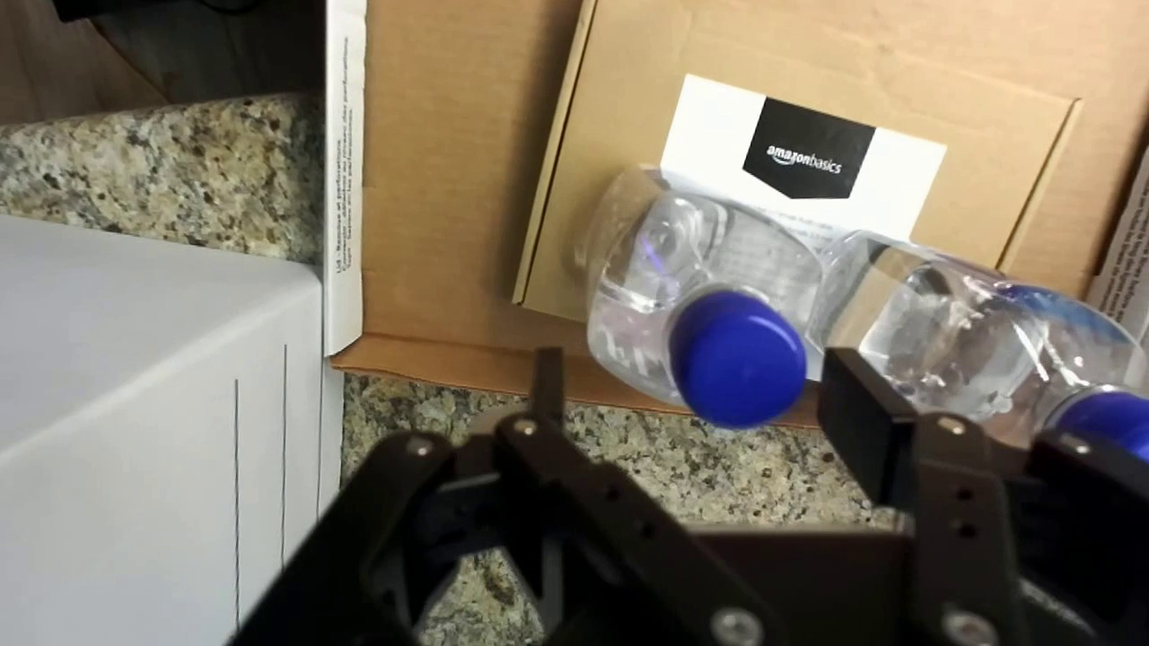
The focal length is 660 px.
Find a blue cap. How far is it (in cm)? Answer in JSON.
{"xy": [736, 344], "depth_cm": 14.3}
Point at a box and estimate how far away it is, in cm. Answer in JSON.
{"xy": [464, 70], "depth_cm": 32.3}
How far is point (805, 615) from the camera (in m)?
0.08
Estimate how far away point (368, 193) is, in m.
0.34
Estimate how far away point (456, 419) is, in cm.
38.3
